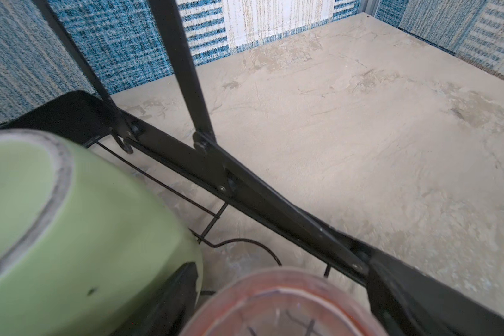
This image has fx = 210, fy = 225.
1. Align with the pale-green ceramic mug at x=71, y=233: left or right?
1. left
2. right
1
